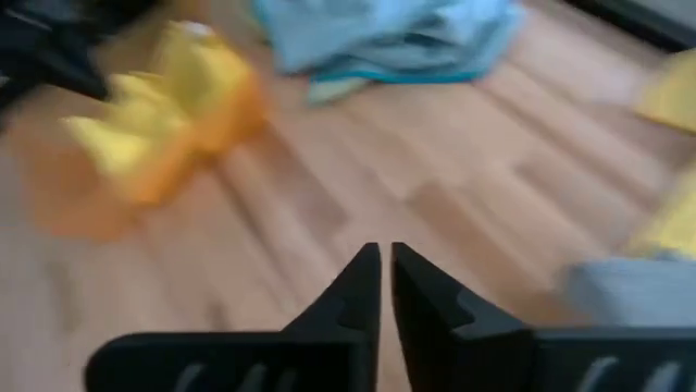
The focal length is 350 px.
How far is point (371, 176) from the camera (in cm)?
35.1
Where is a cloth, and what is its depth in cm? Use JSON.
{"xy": [397, 41], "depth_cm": 38.5}
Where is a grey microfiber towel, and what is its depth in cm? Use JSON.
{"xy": [632, 292], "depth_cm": 25.8}
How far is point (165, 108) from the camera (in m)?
0.389
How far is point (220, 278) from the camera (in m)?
0.342
